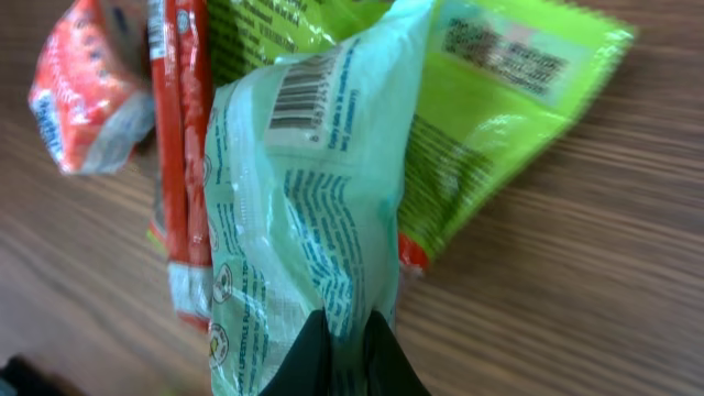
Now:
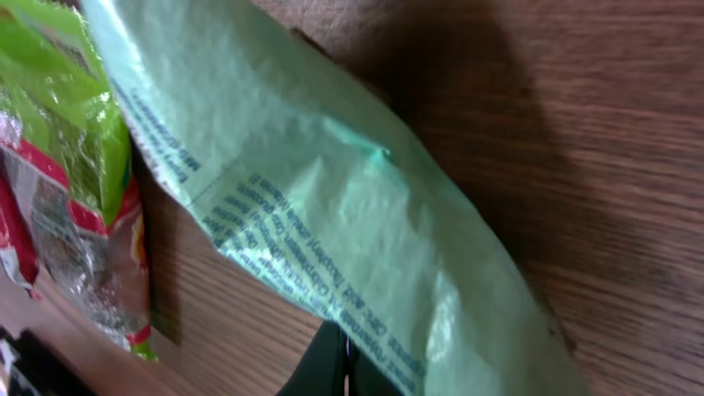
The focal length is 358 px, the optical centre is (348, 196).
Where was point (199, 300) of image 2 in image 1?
[453, 348]
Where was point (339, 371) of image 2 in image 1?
on the gripper
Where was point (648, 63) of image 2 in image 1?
out of view
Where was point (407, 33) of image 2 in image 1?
out of view
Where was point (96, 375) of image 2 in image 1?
out of view
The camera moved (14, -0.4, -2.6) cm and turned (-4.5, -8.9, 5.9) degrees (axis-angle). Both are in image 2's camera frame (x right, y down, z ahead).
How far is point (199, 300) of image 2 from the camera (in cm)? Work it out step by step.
Same point in image 1: (453, 348)
Lens distortion: small
Corrected for the turn = (453, 348) rotated by (4.5, 8.9, -5.9) degrees = (527, 309)
Shift in x = 527 - 199 = 328 px
Pixels from centre = 527 - 348 = 179 px
Depth = (focal length * move right - pixels from centre * move ahead) / shift = (358 * 14 - 179 * (-2.6)) / 328 = (5012 - (-465.4)) / 328 = 5477.4 / 328 = 16.7 cm
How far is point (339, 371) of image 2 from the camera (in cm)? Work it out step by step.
Same point in image 1: it moves with the camera, so can't triangulate
Estimated depth: about 6.3 cm
